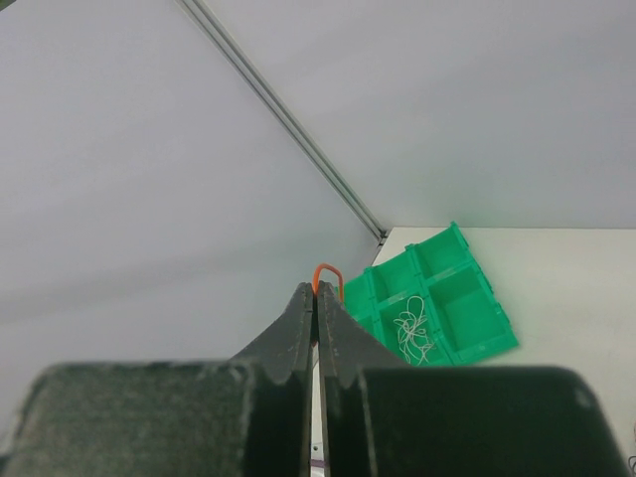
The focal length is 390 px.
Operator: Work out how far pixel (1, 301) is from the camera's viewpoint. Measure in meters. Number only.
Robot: 0.645
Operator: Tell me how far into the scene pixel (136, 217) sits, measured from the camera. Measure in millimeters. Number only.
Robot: 773
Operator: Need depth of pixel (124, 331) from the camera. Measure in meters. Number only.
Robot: 0.768
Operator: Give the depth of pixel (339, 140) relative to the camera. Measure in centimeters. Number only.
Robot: 95.6
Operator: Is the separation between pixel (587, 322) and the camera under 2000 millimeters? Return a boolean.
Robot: True
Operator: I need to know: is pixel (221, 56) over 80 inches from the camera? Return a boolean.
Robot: False
